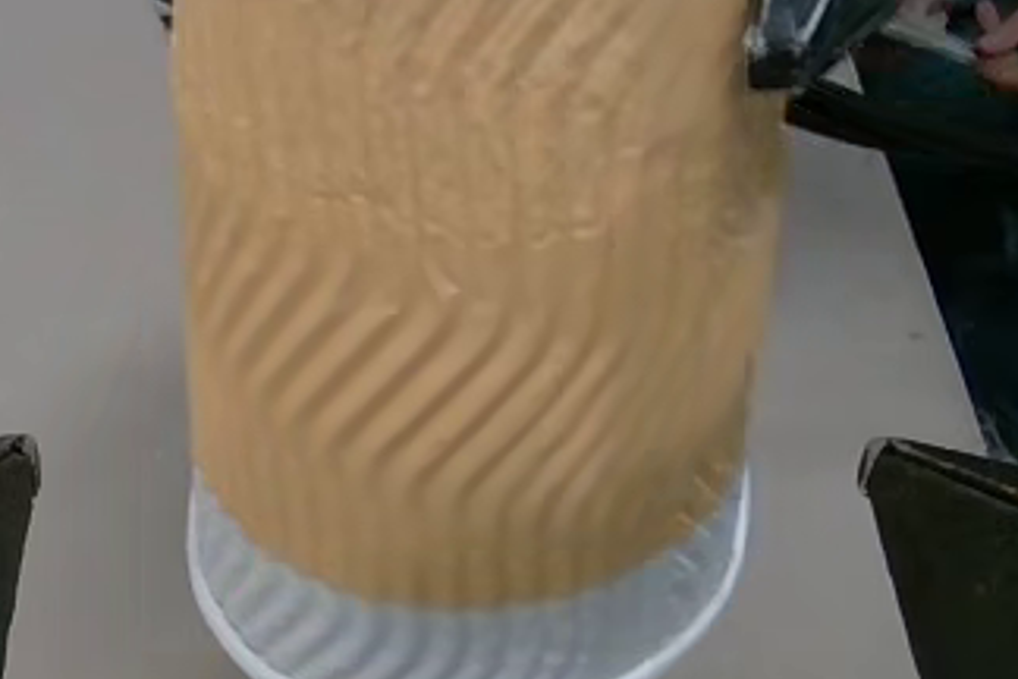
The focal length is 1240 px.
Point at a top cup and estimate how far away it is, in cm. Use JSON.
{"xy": [485, 149], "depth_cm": 9.1}
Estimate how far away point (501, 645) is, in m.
0.12
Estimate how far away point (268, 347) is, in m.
0.11
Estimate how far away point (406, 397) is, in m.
0.10
